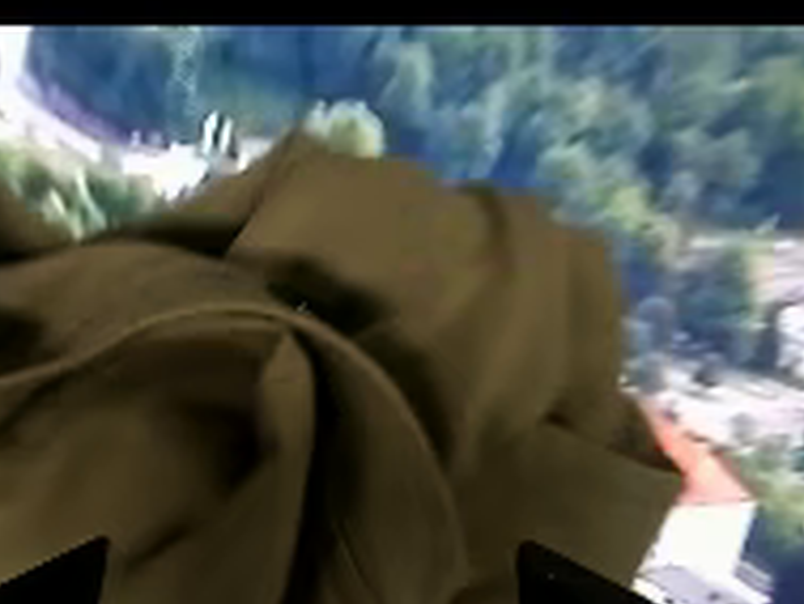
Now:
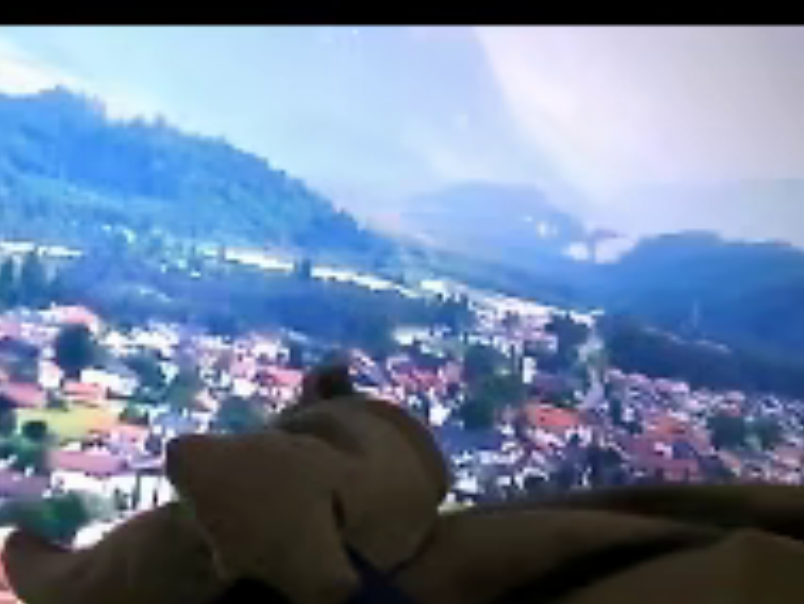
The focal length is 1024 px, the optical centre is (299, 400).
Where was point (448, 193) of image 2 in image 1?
out of view
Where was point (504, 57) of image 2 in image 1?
out of view
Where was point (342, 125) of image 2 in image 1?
out of view
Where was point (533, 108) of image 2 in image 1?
out of view
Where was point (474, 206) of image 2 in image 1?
out of view
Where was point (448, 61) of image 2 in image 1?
out of view
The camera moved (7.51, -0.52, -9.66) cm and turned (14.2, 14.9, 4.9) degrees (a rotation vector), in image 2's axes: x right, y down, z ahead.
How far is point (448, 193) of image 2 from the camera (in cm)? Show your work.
In image 1: out of view, so can't triangulate
Estimated depth ≈ 45.6 cm
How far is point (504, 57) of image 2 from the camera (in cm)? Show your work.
In image 1: out of view, so can't triangulate
Estimated depth ≈ 46.1 cm
